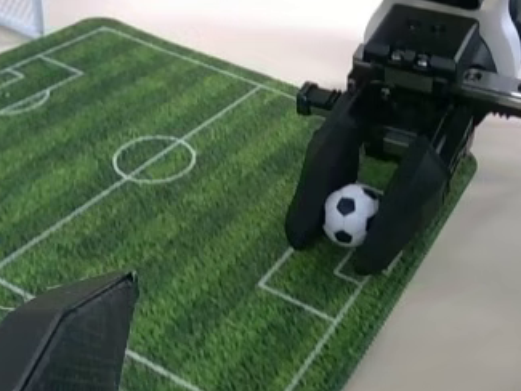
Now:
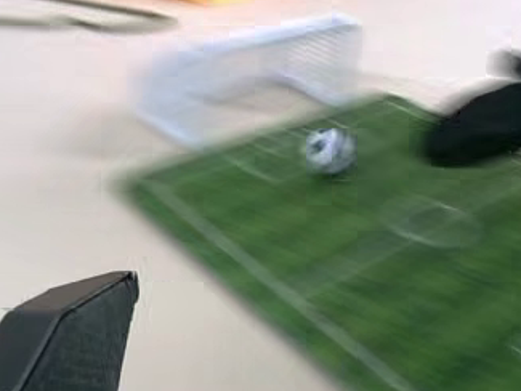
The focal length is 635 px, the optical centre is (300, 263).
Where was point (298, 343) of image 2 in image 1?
hidden
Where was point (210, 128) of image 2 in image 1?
out of view
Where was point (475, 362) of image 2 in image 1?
[209, 308]
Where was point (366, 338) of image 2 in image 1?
hidden
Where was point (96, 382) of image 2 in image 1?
on the gripper
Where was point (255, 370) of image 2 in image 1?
out of view
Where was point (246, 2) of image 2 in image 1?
out of view
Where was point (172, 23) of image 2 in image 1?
out of view
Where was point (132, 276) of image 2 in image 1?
on the gripper
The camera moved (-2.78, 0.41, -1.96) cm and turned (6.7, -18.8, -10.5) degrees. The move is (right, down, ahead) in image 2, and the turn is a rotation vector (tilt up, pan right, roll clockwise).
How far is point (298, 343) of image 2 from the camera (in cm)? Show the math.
In image 1: hidden, so can't triangulate
Estimated depth: about 22.3 cm
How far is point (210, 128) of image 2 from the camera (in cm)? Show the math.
In image 1: out of view, so can't triangulate
Estimated depth: about 36.2 cm
